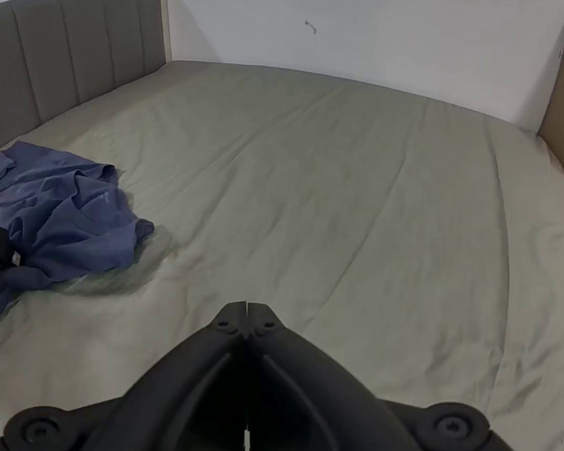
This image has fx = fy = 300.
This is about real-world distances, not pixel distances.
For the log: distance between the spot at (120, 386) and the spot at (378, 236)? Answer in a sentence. distance from the spot at (120, 386) to the spot at (378, 236) is roughly 352 mm
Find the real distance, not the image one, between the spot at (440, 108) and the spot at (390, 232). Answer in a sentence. Measured in 3D, the distance from the spot at (440, 108) to the spot at (390, 232) is 648 mm.
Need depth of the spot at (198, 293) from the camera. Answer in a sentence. The depth at the spot at (198, 293) is 315 mm.
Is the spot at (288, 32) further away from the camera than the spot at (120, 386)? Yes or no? yes
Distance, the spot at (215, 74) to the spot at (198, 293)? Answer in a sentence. Measured in 3D, the distance from the spot at (215, 74) to the spot at (198, 293) is 831 mm.
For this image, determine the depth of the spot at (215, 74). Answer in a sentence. Along the camera's viewing axis, the spot at (215, 74) is 896 mm out.
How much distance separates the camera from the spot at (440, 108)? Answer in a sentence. The camera sees the spot at (440, 108) at a depth of 817 mm.
